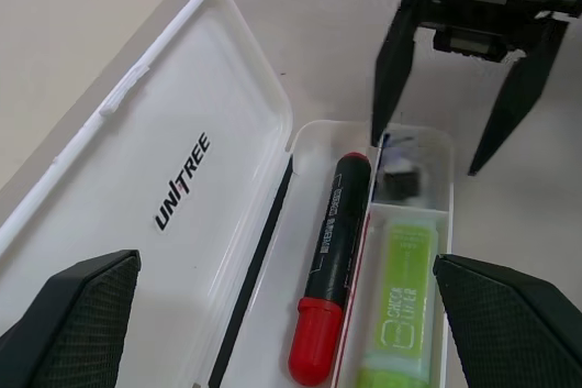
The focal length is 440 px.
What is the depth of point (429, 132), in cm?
24.4
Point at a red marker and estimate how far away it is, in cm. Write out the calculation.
Position in the image: (333, 252)
Opposite edges: (311, 265), (350, 273)
Apparent size = √((350 - 311)² + (273 - 265)²) = 40 px
Real size ≈ 1.8 cm
Depth = focal length × real size / apparent size = 440 × 1.8 / 40 = 19.8 cm
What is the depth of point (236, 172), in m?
0.222
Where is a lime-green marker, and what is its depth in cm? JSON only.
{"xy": [399, 384], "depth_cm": 16.0}
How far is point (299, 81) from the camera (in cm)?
30.7
